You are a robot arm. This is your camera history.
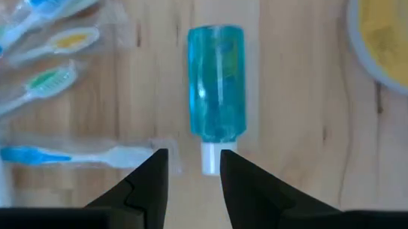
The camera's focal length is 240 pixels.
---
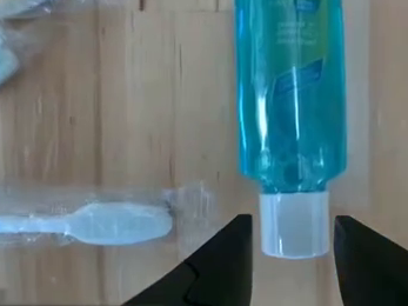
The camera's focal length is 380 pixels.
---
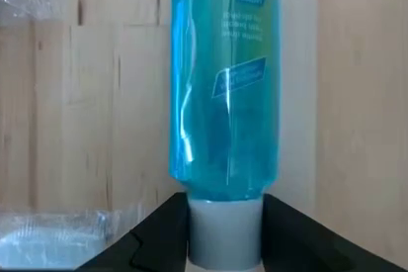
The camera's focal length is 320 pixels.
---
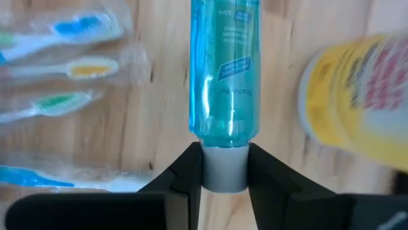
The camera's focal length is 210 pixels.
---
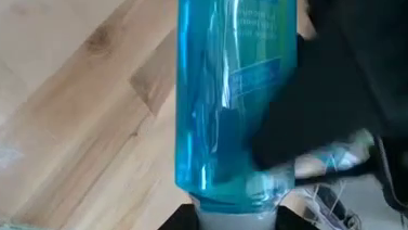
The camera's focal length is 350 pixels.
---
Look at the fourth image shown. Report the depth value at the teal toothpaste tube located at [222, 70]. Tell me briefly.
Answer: Close to 86 millimetres.
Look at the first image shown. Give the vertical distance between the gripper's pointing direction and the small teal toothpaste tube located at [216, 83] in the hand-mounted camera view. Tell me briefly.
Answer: Move 24 millimetres up.
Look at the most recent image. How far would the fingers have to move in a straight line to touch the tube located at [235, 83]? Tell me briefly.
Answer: Around 43 millimetres, I'd say.
